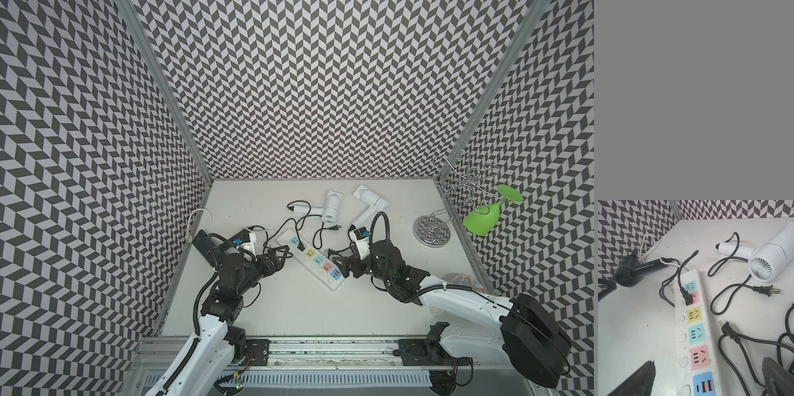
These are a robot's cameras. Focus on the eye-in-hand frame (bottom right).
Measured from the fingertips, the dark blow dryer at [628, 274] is 43.9 centimetres away.
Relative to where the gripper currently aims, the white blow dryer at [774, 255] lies 13.7 centimetres right and 6.8 centimetres up.
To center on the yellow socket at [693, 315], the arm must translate left.
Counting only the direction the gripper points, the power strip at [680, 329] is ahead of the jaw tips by 12.3 centimetres.
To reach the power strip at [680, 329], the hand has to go left.
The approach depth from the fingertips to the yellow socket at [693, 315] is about 14.1 centimetres.
